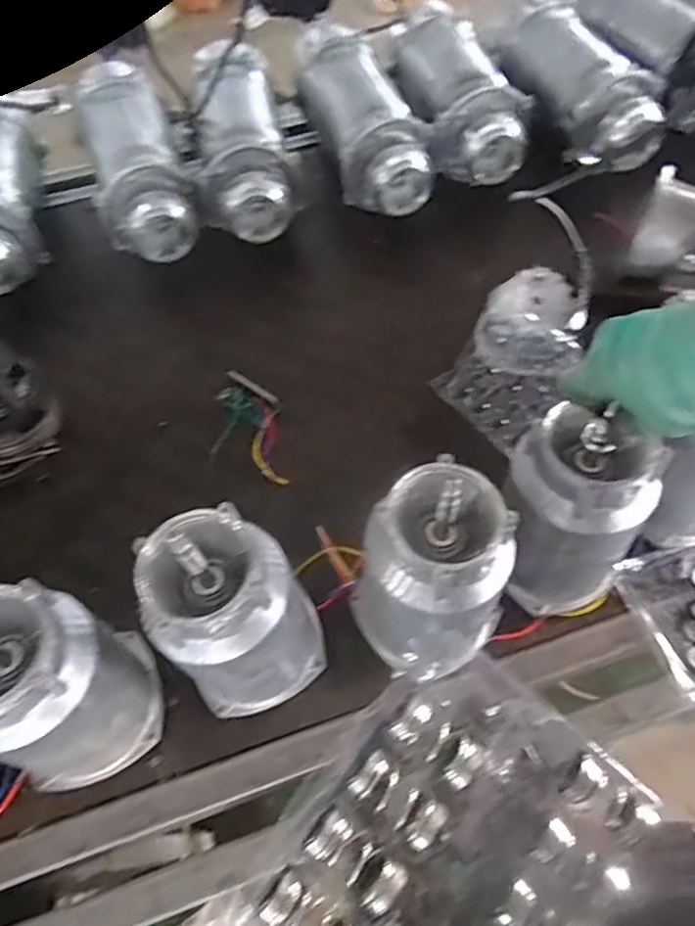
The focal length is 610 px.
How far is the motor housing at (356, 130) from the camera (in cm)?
95.2
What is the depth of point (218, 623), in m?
0.476
